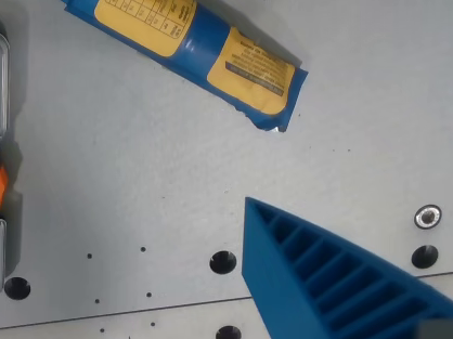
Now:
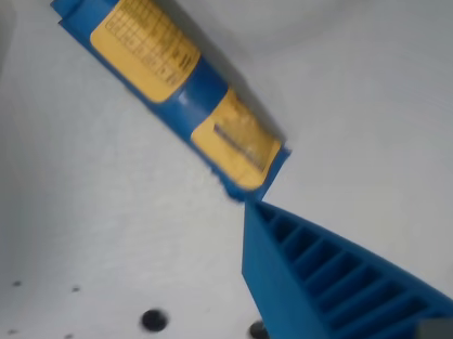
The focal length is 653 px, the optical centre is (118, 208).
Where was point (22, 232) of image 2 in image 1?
[81, 207]
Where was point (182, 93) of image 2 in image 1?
[188, 42]
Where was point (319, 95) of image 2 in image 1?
[321, 12]
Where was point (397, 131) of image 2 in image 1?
[407, 26]
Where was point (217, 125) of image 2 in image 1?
[227, 63]
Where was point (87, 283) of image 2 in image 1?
[151, 241]
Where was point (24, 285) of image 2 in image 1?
[95, 256]
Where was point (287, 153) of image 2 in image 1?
[304, 74]
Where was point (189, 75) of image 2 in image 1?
[190, 24]
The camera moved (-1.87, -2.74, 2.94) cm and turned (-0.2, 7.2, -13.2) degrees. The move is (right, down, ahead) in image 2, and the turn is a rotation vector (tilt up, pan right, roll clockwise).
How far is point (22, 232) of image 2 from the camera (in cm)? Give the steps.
Same point in image 1: (81, 207)
Lens distortion: small
With the camera's turn undone = (81, 207) rotated by (0.2, -7.2, 13.2) degrees = (0, 187)
Disparity in y = 187 - 232 = -45 px
Pixels from centre = 187 - 208 = -21 px
Depth = (focal length * move down - pixels from centre * move ahead) / disparity = (653 * (-2.74) - (-21) * 2.94) / (-45) = (-1789.22 - (-61.74)) / (-45) = -1727.48 / (-45) = 38.4 cm
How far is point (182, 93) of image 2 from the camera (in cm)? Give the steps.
Same point in image 1: (188, 42)
Lens distortion: small
With the camera's turn undone = (188, 42) rotated by (0.2, -7.2, 13.2) degrees = (142, 52)
Disparity in y = 52 - 93 = -41 px
Pixels from centre = 52 - 208 = -156 px
Depth = (focal length * move down - pixels from centre * move ahead) / disparity = (653 * (-2.74) - (-156) * 2.94) / (-41) = (-1789.22 - (-458.64)) / (-41) = -1330.58 / (-41) = 32.5 cm
